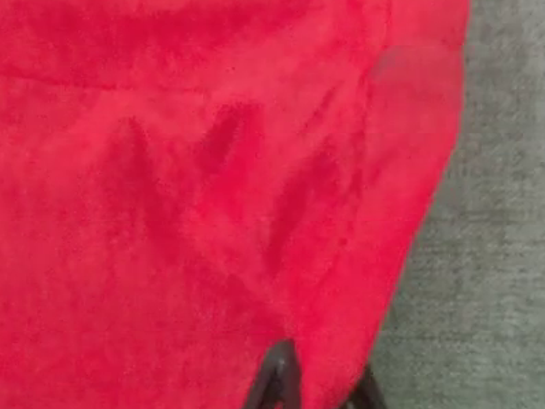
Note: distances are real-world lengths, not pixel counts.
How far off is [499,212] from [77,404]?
78mm

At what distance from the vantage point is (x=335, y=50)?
11.6 cm

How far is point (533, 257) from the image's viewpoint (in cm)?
10.9

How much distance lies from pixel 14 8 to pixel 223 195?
50mm

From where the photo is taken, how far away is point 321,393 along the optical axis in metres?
0.09

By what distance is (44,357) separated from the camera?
116mm

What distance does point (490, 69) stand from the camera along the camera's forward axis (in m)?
0.12

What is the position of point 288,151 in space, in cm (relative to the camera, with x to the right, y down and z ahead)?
(0.3, -0.8, 11.0)

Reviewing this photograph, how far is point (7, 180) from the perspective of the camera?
11.9 centimetres

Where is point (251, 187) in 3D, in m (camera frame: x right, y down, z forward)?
(-0.003, -0.003, 0.111)

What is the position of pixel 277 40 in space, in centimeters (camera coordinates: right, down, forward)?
(0.1, -2.8, 11.8)

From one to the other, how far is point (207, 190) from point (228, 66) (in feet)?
0.07

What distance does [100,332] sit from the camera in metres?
0.11

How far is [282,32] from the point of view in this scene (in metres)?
0.12

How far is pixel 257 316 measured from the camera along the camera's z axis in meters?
0.11
